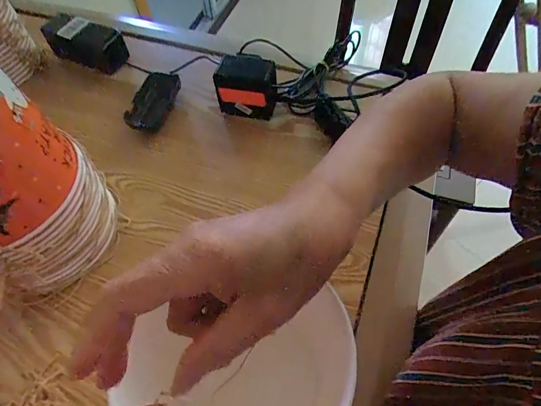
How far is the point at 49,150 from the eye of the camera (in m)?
0.34

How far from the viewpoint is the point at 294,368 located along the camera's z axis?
0.37m

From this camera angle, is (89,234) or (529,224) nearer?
(529,224)

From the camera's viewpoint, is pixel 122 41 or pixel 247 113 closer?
pixel 247 113

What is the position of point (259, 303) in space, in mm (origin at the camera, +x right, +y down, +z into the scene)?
(-5, 50, 190)

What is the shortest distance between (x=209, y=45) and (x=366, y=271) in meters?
0.50

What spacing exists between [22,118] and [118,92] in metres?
0.32

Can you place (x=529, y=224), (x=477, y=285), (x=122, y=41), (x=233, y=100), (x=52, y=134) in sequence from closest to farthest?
(x=529, y=224), (x=477, y=285), (x=52, y=134), (x=233, y=100), (x=122, y=41)

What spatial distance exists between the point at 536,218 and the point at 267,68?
0.39 metres

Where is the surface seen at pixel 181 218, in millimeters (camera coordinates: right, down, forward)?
(-109, 19, 466)

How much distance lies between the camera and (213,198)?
0.48 m

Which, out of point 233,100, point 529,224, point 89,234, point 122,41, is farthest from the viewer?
point 122,41

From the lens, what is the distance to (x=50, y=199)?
353 millimetres

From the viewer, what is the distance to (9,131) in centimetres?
30.3

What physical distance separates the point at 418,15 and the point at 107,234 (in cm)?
77.7

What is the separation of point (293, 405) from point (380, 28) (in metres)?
1.91

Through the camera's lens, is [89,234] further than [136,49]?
No

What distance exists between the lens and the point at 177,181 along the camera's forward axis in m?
0.49

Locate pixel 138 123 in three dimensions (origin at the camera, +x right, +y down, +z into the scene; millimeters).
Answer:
(-189, -114, 540)

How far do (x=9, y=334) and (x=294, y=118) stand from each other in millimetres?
422

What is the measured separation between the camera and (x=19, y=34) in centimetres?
60.2

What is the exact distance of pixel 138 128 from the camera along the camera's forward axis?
1.768ft

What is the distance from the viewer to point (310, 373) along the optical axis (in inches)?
14.52
